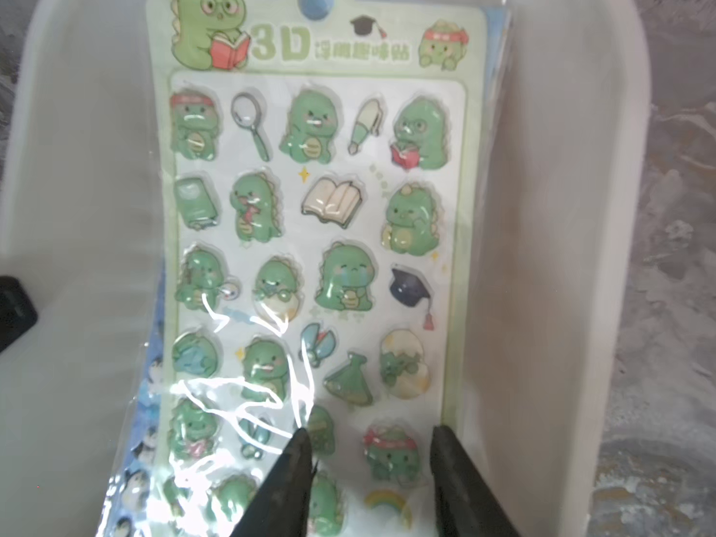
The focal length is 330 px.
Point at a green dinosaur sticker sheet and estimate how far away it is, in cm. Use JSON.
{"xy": [321, 121], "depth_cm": 9.1}
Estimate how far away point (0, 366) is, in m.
0.081
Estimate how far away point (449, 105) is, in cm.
8.9
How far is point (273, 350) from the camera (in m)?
0.097
